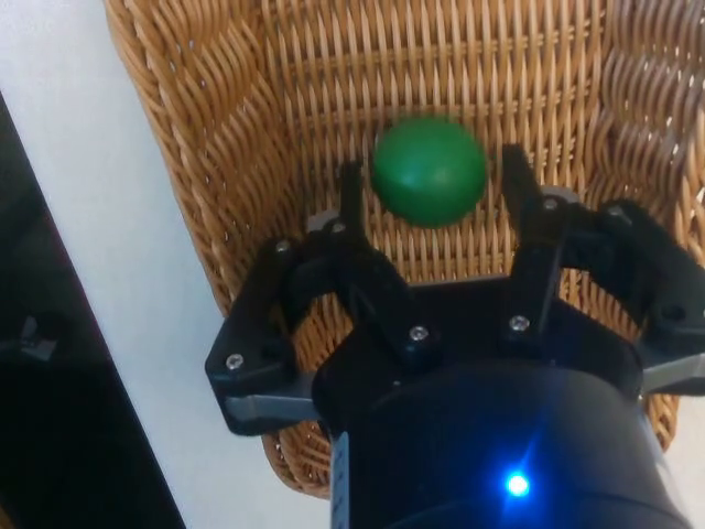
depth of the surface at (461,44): 253 millimeters
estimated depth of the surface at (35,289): 1454 millimeters
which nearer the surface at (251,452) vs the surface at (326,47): The surface at (326,47)
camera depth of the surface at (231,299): 269 millimeters
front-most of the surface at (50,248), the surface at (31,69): The surface at (31,69)
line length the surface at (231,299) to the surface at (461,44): 132 millimeters
